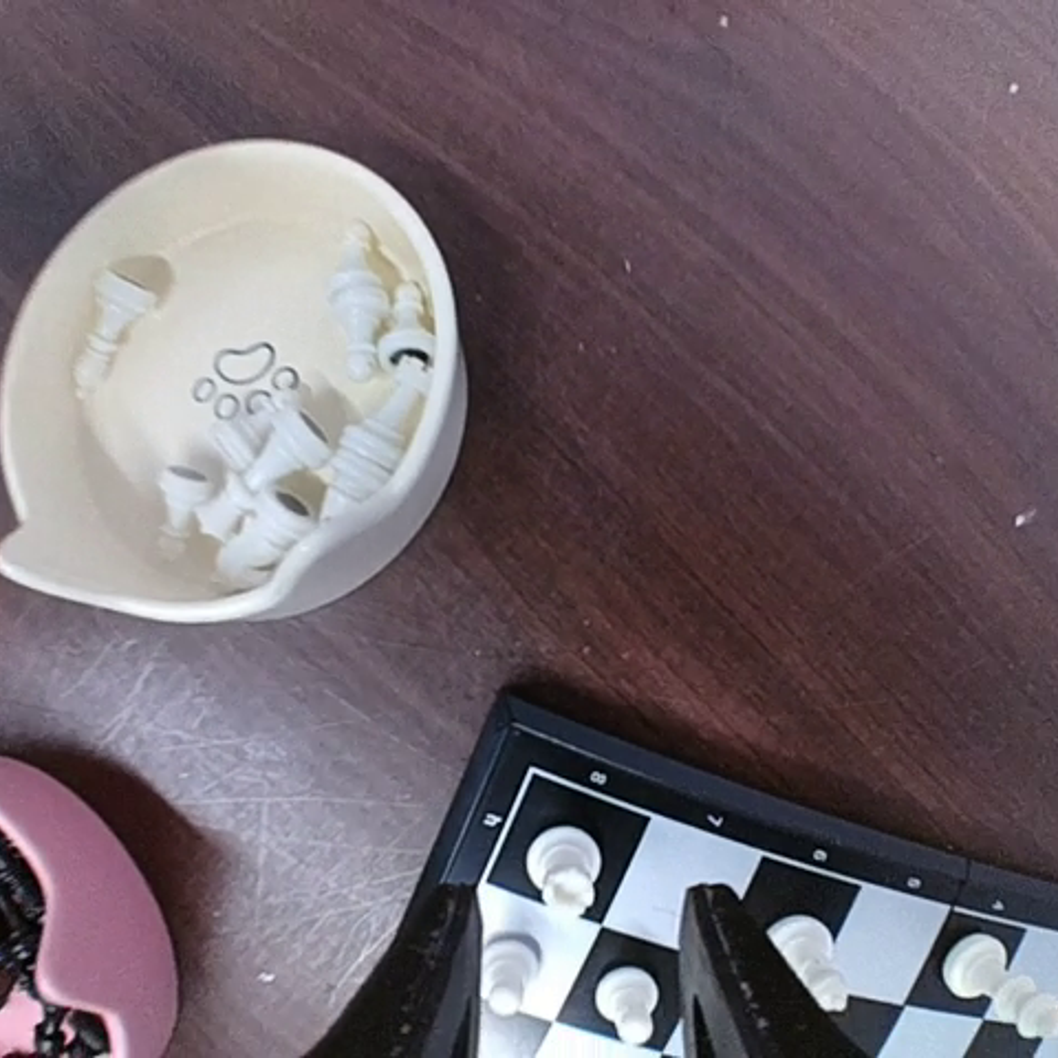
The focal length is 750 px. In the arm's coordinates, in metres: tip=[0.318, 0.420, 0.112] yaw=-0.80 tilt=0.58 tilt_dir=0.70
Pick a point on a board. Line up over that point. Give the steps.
Board: pixel (677, 827)
Spot straight below the gripper: (565, 802)
Error right in the picture ≈ 0.027 m
Error up in the picture ≈ -0.008 m
Picture right, in the arm's axes = (cos(yaw), sin(yaw)) = (cos(-0.80), sin(-0.80)) = (0.697, -0.717)
Picture up, in the arm's axes = (-sin(yaw), cos(yaw)) = (0.717, 0.697)
Move = error right × picture right + error up × picture up = 0.027 × (0.697, -0.717) + (-0.008) × (0.717, 0.697) = (0.013, -0.025) m
Target = tip + move = (0.318, 0.420) + (0.013, -0.025) = (0.331, 0.395) m
Distance to move = √(0.013² + (-0.025)²) = 0.028 m
Already lined up (within 0.02 m)? 0.028 ≥ 0.02, so no
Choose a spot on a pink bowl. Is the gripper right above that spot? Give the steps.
Pink bowl: pixel (104, 957)
Spot straight below the gripper: (565, 802)
Error right in the picture ≈ -0.119 m
Error up in the picture ≈ -0.045 m
Picture right, in the arm's axes = (cos(yaw), sin(yaw)) = (cos(-0.80), sin(-0.80)) = (0.697, -0.717)
Picture up, in the arm's axes = (-sin(yaw), cos(yaw)) = (0.717, 0.697)
Move = error right × picture right + error up × picture up = -0.119 × (0.697, -0.717) + (-0.045) × (0.717, 0.697) = (-0.115, 0.054) m
Target = tip + move = (0.318, 0.420) + (-0.115, 0.054) = (0.203, 0.474) m
Distance to move = √((-0.115)² + 0.054²) = 0.127 m
Lined up (within 0.02 m)? 0.127 ≥ 0.02, so no
